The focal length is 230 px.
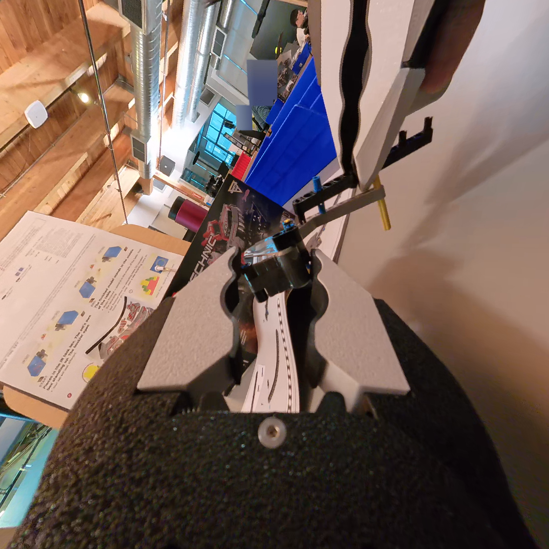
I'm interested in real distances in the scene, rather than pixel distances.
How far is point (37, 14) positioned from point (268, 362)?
15.212 feet

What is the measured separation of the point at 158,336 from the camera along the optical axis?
0.254ft

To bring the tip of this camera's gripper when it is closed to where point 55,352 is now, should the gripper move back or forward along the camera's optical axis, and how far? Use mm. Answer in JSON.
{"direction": "forward", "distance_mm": 217}

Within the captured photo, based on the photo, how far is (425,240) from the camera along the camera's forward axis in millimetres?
161

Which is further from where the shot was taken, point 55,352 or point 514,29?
point 55,352

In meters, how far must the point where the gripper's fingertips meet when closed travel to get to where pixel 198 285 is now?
0.064

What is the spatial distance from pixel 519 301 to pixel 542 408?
0.043 meters

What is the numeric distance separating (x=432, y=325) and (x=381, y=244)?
0.285 feet

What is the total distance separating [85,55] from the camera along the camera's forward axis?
301.6 cm

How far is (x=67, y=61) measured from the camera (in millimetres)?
2889

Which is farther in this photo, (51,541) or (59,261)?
(59,261)

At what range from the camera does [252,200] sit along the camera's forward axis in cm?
39.2

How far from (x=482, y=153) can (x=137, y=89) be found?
5328mm

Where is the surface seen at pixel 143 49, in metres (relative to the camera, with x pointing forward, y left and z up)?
(3.262, 1.857, 3.181)

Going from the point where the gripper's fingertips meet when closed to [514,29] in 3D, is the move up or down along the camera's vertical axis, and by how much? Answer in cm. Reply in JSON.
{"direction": "up", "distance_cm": 17.2}

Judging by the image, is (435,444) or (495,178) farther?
(495,178)

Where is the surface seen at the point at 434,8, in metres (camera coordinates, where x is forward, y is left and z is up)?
(0.088, -0.061, 0.102)

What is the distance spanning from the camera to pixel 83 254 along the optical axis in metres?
0.436

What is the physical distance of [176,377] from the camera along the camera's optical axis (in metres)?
0.065

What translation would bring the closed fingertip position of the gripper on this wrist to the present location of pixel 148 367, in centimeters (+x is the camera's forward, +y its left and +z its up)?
(-8.5, 3.7, -4.1)

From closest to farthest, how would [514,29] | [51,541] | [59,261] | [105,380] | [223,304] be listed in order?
[51,541] < [105,380] < [223,304] < [514,29] < [59,261]

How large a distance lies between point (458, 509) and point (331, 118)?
0.581 feet

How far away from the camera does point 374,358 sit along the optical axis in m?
0.070

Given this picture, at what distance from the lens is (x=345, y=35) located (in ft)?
0.400

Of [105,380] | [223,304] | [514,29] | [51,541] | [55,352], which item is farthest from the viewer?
[55,352]

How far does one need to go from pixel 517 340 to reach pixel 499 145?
12.5cm

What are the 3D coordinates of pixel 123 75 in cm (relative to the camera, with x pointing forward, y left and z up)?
(433.3, 283.2, 374.1)
